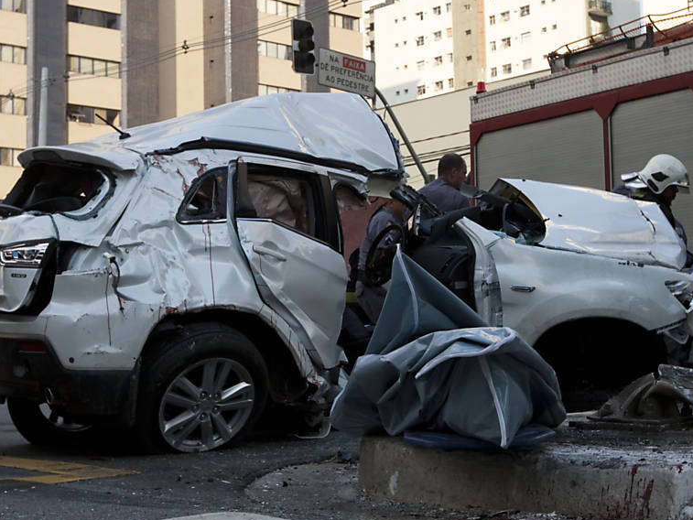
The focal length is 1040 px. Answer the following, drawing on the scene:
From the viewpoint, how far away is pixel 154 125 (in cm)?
670

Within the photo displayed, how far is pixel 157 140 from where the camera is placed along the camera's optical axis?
248 inches

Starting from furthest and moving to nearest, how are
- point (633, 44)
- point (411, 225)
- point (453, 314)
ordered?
point (633, 44)
point (411, 225)
point (453, 314)

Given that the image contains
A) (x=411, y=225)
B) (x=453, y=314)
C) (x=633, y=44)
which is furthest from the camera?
(x=633, y=44)

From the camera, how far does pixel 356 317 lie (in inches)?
271

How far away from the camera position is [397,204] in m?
6.90

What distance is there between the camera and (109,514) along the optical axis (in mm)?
4149

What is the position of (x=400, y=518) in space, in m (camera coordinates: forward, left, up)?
(4.21, -0.22, -1.04)

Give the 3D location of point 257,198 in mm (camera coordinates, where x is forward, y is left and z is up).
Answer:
(6393, 544, 378)

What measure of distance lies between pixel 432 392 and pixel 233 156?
103 inches

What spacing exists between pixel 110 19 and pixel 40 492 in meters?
53.1

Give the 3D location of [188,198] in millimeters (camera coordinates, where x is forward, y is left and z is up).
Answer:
(6086, 924, 360)

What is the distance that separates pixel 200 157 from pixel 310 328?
1224 millimetres

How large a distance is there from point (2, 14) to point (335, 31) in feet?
63.6

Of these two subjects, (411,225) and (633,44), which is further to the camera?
(633,44)

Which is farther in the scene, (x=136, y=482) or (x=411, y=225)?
(x=411, y=225)

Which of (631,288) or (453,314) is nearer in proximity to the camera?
(453,314)

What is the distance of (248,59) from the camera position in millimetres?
59432

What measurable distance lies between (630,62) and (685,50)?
0.59m

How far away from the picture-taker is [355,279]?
710cm

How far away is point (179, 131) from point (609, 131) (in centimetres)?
475

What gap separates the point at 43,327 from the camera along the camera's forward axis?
5.52 m

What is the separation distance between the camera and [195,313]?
19.6 feet
